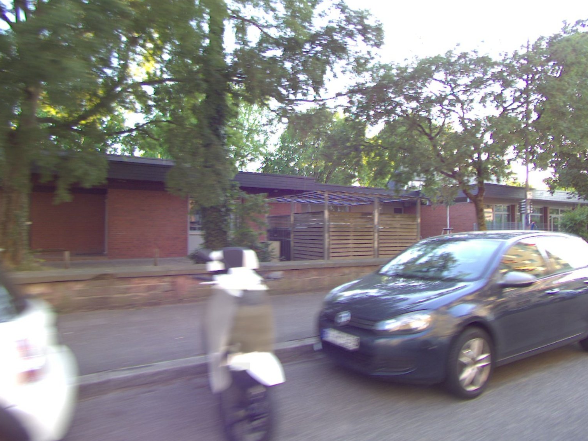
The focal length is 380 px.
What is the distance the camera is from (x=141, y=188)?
16.3 metres

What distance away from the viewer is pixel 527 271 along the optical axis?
378cm

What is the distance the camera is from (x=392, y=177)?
11456 mm

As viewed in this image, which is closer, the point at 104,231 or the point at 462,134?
the point at 462,134

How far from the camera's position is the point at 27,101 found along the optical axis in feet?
18.6

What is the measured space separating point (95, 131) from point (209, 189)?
283cm

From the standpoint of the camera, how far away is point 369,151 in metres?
15.6

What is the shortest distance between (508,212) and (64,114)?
26.2 metres

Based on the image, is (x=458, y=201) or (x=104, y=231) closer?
(x=104, y=231)

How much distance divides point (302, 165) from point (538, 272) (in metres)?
38.2

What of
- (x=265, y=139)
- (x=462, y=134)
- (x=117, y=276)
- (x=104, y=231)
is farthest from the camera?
(x=104, y=231)

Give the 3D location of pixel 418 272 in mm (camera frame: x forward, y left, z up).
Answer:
(4283, -1369, -550)

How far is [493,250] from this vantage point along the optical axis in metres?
4.03

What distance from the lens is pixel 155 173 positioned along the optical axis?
15.8 metres

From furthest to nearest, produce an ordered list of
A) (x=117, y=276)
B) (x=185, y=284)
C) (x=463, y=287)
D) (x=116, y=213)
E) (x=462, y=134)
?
(x=116, y=213) > (x=462, y=134) > (x=185, y=284) > (x=117, y=276) > (x=463, y=287)

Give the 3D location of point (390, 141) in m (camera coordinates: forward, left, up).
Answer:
(12.23, -3.03, 2.40)

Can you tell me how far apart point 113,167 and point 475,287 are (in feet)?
47.9

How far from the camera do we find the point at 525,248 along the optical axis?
4.64 metres

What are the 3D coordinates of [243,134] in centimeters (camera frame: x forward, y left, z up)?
(1291, 172, 279)

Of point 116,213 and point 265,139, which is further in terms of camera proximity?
point 116,213

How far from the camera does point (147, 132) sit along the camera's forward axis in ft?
42.2

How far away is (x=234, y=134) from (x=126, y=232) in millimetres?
6425

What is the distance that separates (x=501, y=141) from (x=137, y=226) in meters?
13.8
